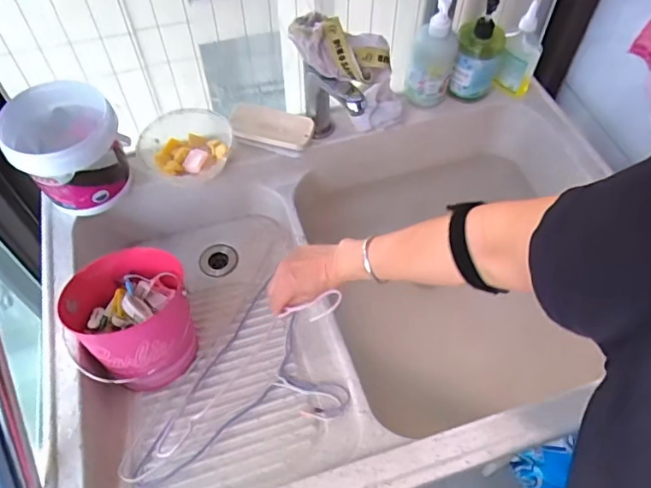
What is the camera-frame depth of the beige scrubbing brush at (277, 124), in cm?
83.8
